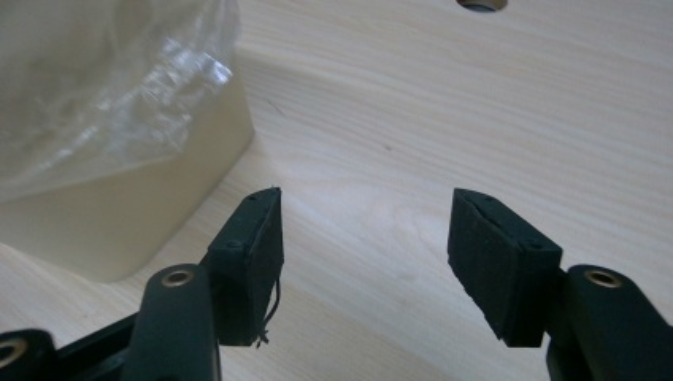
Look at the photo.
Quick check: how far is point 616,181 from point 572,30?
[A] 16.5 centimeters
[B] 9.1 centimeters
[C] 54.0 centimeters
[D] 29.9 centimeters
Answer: A
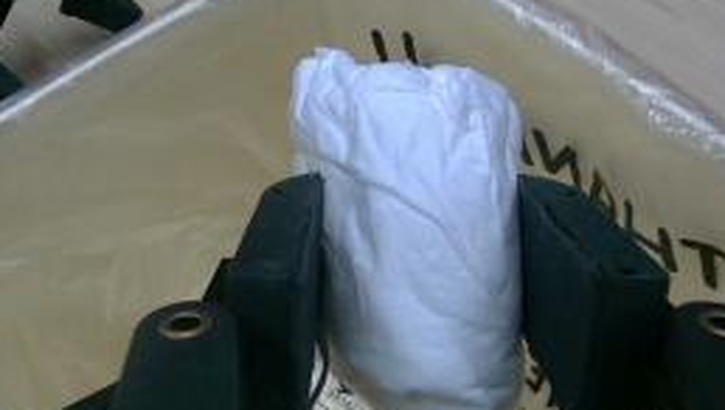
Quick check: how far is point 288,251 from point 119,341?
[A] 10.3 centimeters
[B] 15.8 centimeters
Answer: B
